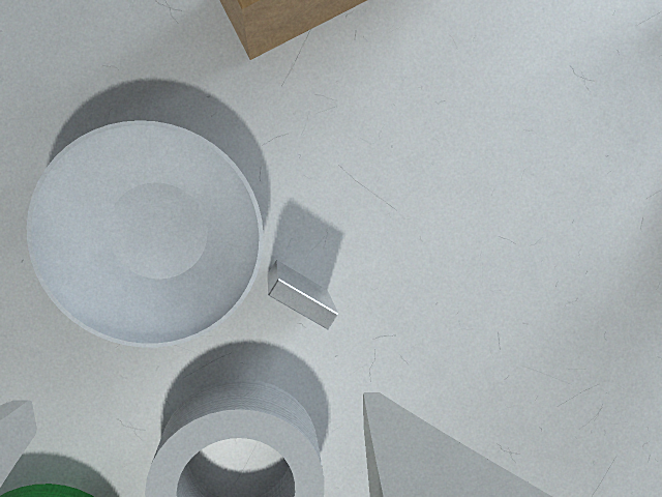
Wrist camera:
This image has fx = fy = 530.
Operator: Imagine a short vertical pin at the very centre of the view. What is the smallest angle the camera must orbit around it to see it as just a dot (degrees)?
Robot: Roughly 12 deg
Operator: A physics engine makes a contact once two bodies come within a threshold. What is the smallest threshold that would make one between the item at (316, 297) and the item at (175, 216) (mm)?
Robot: Roughly 9 mm
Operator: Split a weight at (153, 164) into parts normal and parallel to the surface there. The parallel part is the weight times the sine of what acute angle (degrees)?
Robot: Roughly 35 deg
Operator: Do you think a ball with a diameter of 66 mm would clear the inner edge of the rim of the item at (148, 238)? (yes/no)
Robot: Yes
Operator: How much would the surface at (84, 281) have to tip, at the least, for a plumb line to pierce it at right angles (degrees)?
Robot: Roughly 39 deg
